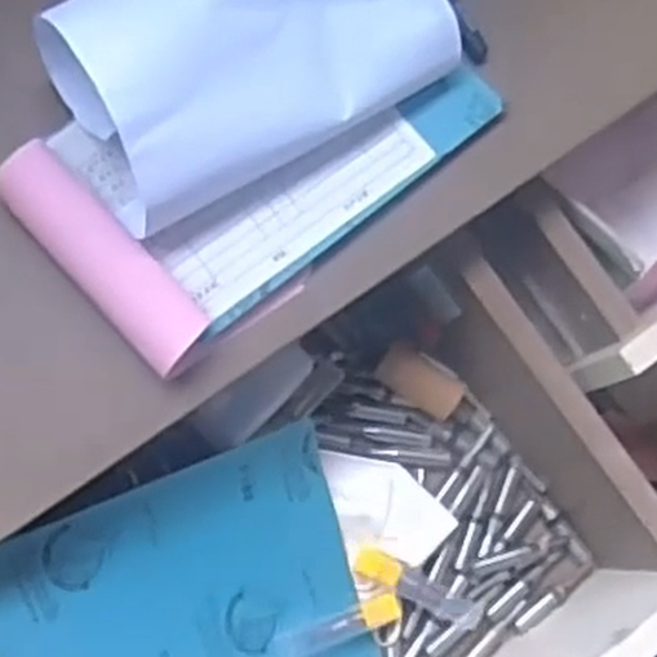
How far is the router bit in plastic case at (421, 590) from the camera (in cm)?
68.3
